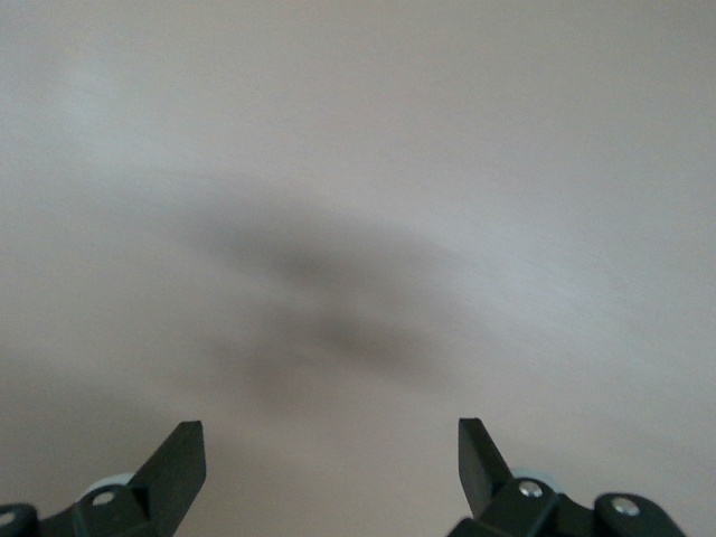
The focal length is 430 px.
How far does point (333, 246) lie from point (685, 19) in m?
0.26

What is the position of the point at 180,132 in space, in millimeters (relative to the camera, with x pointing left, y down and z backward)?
(126, -97, -302)

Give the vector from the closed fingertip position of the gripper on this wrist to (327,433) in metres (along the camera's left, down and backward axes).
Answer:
(0.012, 0.051, -0.130)

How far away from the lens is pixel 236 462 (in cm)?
30.1

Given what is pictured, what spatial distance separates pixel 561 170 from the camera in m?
0.27

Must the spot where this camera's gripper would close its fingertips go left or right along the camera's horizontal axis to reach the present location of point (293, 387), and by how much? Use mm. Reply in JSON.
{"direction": "left", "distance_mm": 35}

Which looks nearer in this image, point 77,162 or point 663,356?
point 663,356

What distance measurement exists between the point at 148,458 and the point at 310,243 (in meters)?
0.20

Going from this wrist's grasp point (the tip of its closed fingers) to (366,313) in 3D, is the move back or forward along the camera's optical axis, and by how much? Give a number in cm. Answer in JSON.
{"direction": "forward", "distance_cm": 12.6}

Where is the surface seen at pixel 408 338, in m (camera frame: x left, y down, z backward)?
(-0.032, 0.045, -0.286)

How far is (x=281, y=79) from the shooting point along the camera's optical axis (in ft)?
0.96

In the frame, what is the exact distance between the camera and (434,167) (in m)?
0.28

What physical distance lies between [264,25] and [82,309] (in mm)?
240

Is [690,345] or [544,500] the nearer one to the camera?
[544,500]

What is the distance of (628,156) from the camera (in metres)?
0.27

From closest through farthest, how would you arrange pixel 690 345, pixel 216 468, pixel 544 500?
pixel 544 500 < pixel 690 345 < pixel 216 468

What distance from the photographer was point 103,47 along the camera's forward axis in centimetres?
30.8

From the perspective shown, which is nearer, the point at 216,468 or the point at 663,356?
the point at 663,356

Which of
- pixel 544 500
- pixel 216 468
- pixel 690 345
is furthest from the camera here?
pixel 216 468

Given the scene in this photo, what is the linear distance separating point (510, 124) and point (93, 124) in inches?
11.48

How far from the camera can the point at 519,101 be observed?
0.27m

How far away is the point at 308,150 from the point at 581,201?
179 millimetres

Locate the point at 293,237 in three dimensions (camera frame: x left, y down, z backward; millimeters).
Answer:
(45, -22, -294)

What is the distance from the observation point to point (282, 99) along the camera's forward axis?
0.961 ft

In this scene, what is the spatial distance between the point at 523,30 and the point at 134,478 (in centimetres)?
30.9

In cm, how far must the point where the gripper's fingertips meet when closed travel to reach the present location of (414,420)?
13.7

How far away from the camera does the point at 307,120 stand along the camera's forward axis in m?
0.29
